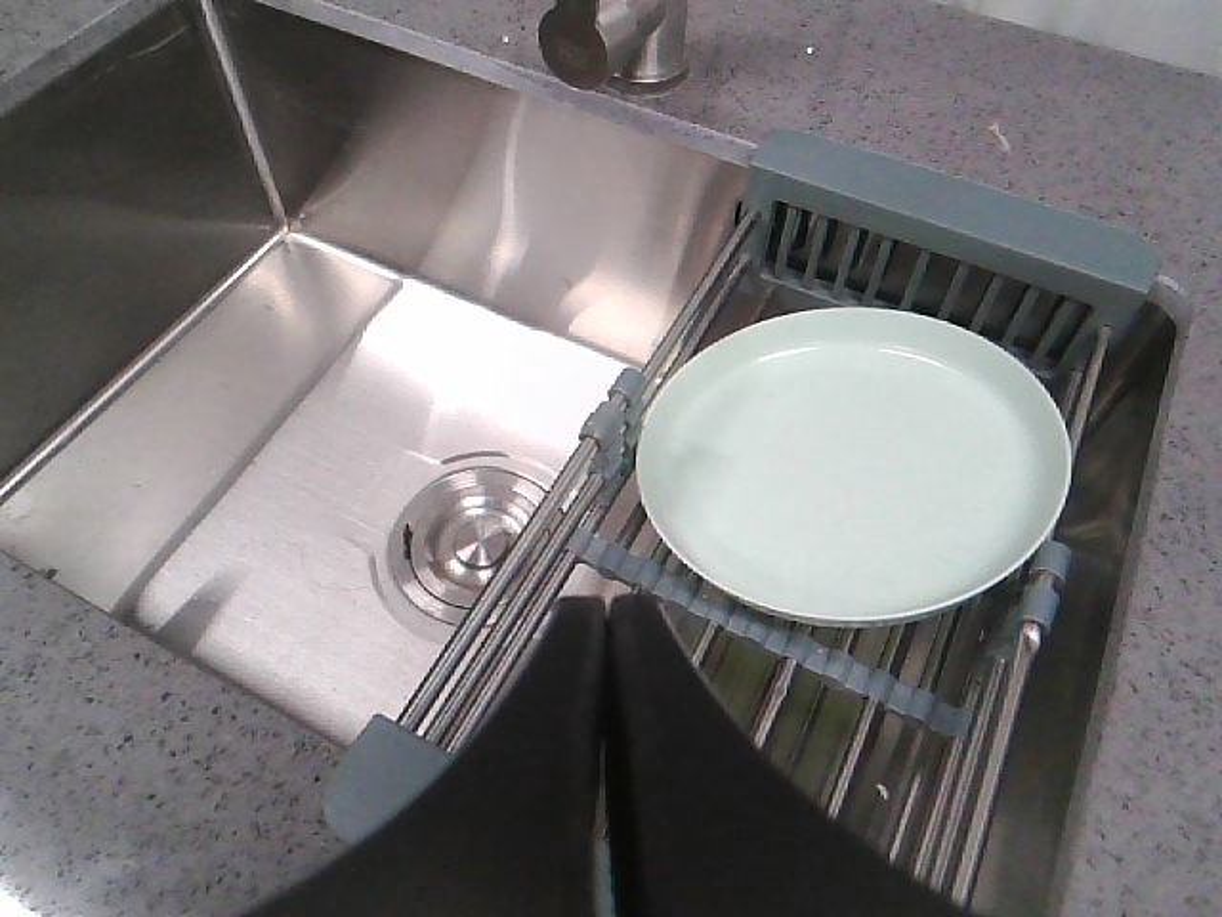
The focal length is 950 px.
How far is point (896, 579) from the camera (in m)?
0.38
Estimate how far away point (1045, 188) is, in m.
0.47
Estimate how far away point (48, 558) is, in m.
0.58
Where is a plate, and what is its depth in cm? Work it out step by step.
Pixel: (854, 465)
Endpoints: (636, 466), (1070, 466)
Size in pixels = 1070 − 636 = 434 px
Actual size ≈ 17.9 cm
Distance = focal length × actual size ÷ size in pixels = 950 × 17.9 ÷ 434 = 39.2 cm
